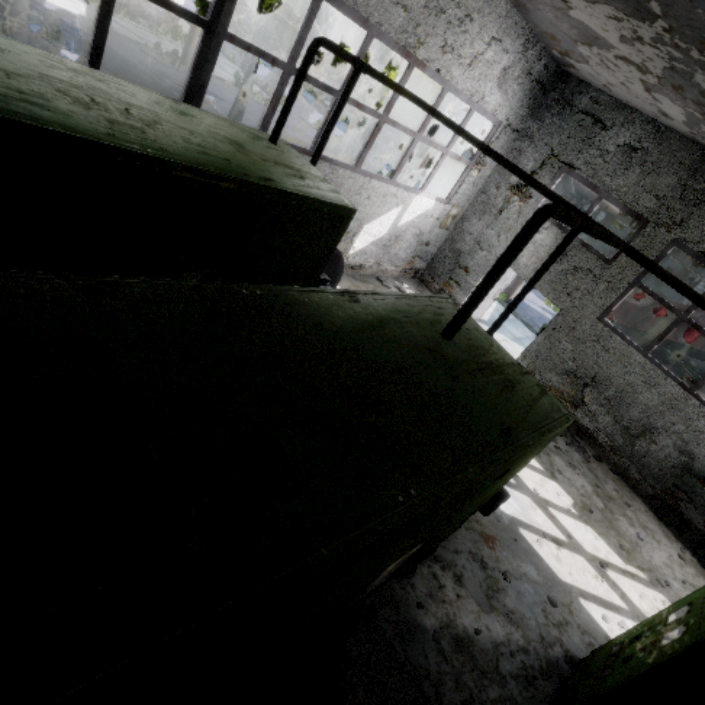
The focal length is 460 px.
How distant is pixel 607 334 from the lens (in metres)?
11.6

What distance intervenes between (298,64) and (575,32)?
1861 inches

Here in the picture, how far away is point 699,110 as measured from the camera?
320 inches

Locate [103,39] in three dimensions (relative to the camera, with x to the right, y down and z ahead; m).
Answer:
(-3.20, -4.04, 6.01)

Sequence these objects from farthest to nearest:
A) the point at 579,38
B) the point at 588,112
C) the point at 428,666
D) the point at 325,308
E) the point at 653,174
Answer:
the point at 588,112 > the point at 653,174 > the point at 579,38 > the point at 428,666 > the point at 325,308

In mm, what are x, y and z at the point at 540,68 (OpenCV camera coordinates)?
(4713, -7115, 11362)

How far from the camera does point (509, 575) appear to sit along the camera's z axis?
700 centimetres

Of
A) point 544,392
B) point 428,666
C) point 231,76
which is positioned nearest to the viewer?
point 544,392

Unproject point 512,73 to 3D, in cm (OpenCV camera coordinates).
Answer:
(385, -670, 1089)

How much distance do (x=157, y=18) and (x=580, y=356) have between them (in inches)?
1108

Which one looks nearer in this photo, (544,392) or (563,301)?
(544,392)

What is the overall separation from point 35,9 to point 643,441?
24.0 m

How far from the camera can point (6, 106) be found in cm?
366

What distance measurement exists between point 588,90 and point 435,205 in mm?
4639

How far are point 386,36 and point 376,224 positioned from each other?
14.3ft

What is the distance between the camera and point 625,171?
1109 cm

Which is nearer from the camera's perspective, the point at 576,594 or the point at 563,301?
the point at 576,594

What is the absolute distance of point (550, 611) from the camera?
6.85 m

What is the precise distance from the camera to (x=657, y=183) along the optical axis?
1068 cm

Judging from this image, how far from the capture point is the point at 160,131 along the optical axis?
194 inches

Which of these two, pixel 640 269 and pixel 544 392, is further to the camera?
pixel 640 269

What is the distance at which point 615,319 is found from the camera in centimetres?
2016

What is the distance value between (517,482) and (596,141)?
875 cm
